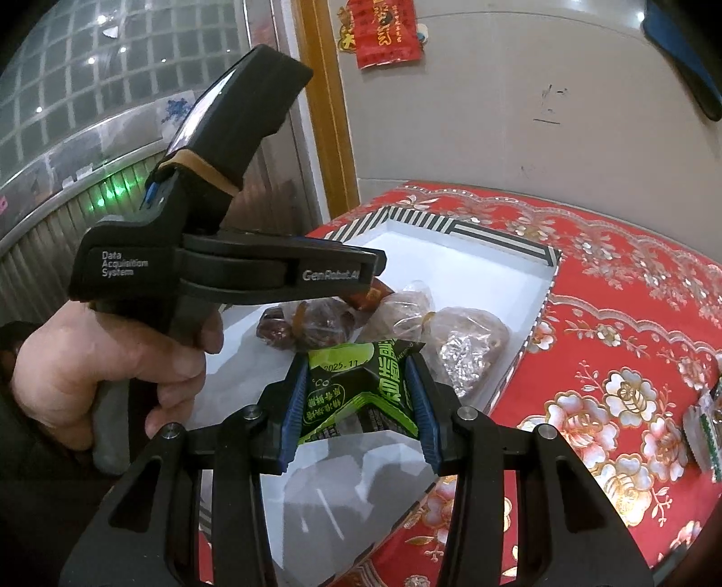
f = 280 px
The camera's distance to point (342, 258) comes out to 0.104 meters.
The camera's distance to point (520, 342) comes out to 0.177 meters.
The camera's distance to point (266, 476) comes out to 0.131 meters.
The camera's distance to point (173, 97) comes out to 0.303 meters.
